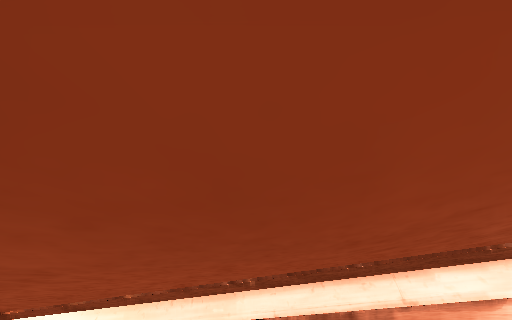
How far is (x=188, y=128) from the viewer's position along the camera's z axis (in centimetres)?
9.7

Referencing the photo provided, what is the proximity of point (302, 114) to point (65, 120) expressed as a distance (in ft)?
0.37

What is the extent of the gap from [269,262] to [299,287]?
0.83 meters

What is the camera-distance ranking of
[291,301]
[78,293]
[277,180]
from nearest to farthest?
[277,180]
[78,293]
[291,301]

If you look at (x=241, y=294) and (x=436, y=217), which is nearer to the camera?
(x=436, y=217)

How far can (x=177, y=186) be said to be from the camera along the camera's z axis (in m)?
0.14

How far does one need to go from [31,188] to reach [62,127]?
0.262 feet

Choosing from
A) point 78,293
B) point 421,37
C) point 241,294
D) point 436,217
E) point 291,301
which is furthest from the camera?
point 241,294

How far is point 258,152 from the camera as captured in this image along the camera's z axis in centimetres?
11.8

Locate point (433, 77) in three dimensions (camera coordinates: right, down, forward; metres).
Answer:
(0.081, -0.038, 0.085)

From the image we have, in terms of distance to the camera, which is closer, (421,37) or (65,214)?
(421,37)

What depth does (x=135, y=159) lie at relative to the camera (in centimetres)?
11.3

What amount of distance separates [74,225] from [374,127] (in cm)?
27.2

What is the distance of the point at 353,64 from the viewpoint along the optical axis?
7.8cm

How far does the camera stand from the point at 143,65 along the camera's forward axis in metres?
0.07

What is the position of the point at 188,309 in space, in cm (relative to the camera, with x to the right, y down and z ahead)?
(-44.4, 98.4, 122.6)

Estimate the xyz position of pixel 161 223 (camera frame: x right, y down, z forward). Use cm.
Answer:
(-10.0, 6.7, 19.8)

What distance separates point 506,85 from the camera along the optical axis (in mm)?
92

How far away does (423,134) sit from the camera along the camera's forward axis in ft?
0.38

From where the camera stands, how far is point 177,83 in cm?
7.8

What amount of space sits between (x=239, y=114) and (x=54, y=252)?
33.5 centimetres

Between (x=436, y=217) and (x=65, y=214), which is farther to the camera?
(x=436, y=217)

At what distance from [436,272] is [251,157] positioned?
4.377ft
